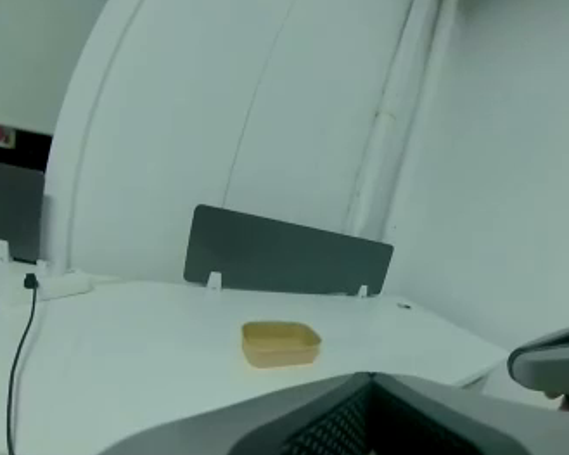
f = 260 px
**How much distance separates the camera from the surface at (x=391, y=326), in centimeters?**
79.6 cm or so.

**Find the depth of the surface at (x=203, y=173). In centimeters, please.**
About 87.4 cm from the camera.

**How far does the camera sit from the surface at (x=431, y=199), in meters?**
Maybe 1.119 m.

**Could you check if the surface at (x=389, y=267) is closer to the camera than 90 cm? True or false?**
false

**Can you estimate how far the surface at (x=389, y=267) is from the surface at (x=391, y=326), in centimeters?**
It comes to 38.1 cm.

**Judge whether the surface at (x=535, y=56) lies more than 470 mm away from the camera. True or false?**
true

